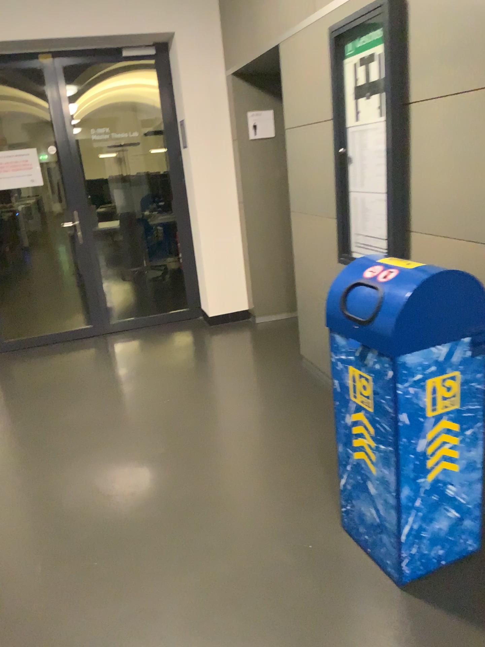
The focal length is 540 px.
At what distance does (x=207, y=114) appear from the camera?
450cm

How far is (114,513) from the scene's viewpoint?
7.73 feet

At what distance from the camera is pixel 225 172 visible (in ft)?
15.1

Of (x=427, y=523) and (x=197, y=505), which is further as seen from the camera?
(x=197, y=505)

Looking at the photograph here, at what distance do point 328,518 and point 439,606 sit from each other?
56 centimetres

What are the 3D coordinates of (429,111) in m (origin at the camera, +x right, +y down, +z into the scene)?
(0.72, -0.78, 2.05)

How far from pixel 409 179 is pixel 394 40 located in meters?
0.55

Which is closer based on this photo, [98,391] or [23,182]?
[98,391]

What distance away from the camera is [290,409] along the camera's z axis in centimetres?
313

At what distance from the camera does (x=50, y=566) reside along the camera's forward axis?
6.84ft

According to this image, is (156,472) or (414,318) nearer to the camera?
(414,318)

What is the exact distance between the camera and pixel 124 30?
409 centimetres

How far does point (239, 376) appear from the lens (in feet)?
12.0

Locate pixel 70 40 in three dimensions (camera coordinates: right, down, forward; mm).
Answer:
(-1291, -2087, 4051)

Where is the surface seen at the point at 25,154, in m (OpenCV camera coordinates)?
(-1.82, -1.36, 4.50)

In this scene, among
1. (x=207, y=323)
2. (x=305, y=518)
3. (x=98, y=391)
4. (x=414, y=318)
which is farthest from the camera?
(x=207, y=323)

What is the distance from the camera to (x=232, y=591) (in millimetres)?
1870

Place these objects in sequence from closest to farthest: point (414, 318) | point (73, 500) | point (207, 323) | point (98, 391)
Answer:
point (414, 318), point (73, 500), point (98, 391), point (207, 323)

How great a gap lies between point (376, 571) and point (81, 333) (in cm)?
365

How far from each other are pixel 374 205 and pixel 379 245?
0.65 ft

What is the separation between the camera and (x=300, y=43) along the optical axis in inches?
121

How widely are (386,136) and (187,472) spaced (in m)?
1.81

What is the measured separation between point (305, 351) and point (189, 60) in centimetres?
251
